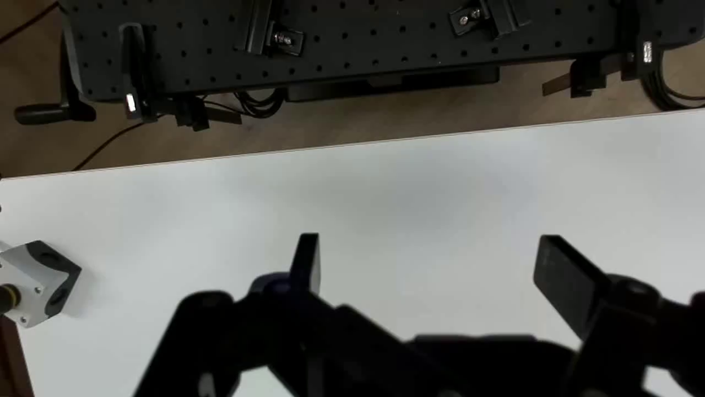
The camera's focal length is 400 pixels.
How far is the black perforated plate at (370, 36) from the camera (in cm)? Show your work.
Physical size ≈ 62.6 cm
Opposite edges: (70, 50), (618, 50)
Size in pixels = 618 - 70 = 548 px
Distance from the camera = focal length · physical size / size in pixels = 400 · 62.6 / 548 = 45.7 cm
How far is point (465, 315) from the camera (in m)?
0.50
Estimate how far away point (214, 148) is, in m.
1.34
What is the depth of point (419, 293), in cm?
50.4
